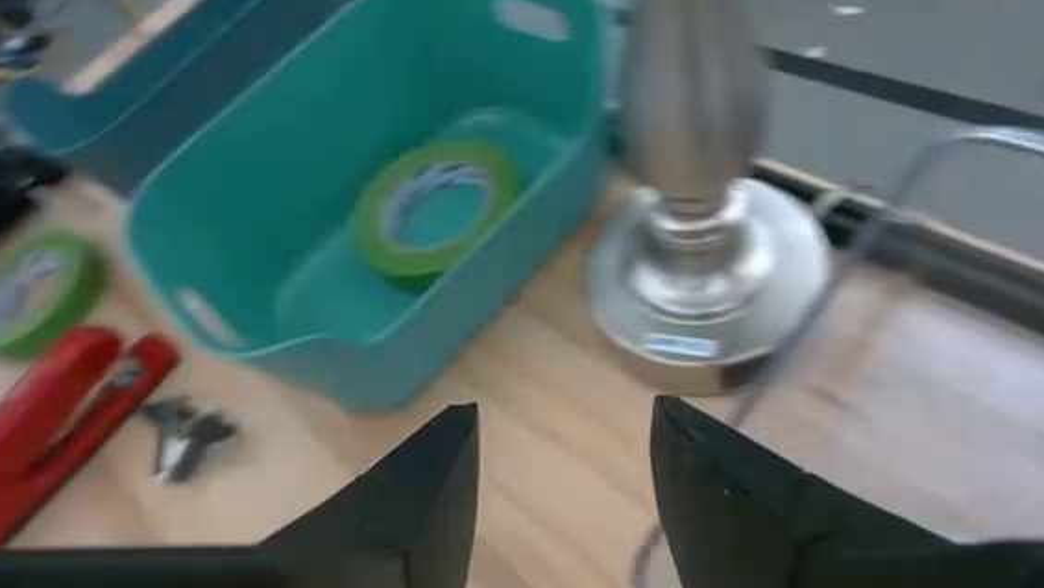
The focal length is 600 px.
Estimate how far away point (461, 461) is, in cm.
8.1
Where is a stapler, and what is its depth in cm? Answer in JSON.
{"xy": [84, 387], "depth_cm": 40.0}
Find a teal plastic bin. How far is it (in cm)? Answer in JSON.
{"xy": [446, 60], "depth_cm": 43.8}
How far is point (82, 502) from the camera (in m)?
0.40
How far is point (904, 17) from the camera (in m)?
1.51
